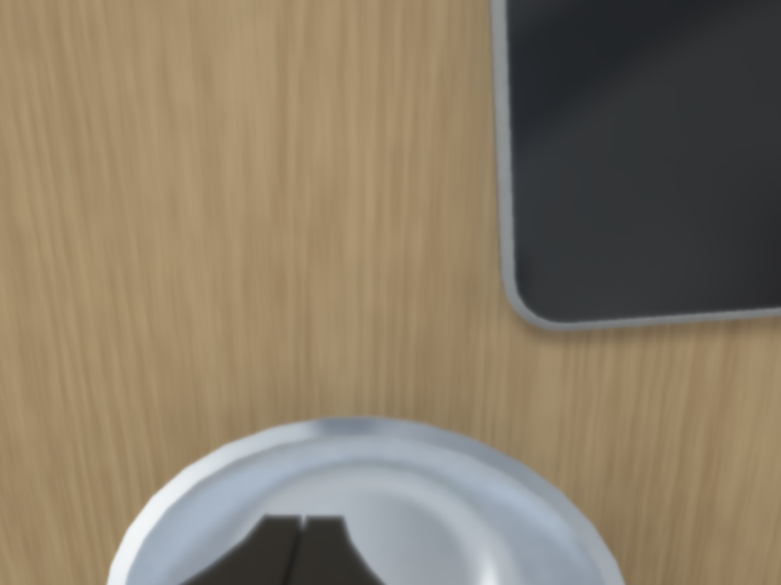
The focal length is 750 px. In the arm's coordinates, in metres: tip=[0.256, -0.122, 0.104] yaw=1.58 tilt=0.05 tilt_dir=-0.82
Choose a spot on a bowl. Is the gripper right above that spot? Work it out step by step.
Bowl: pixel (421, 541)
Spot straight below the gripper: (333, 436)
Offset right in the image ≈ 0.017 m
Offset up in the image ≈ -0.029 m
Image right, in the arm's axes = (cos(yaw), sin(yaw)) = (cos(1.58), sin(1.58)) = (-0.009, 1.000)
Image up, in the arm's axes = (-sin(yaw), cos(yaw)) = (-1.000, -0.009)
Move = offset right × image right + offset up × image up = 0.017 × (-0.009, 1.000) + (-0.029) × (-1.000, -0.009) = (0.029, 0.017) m
Goal = tip + move = (0.256, -0.122) + (0.029, 0.017) = (0.285, -0.105) m
Length of the move = √(0.029² + 0.017²) = 0.034 m
Lined up (within 0.02 m)? 0.034 ≥ 0.02, so no
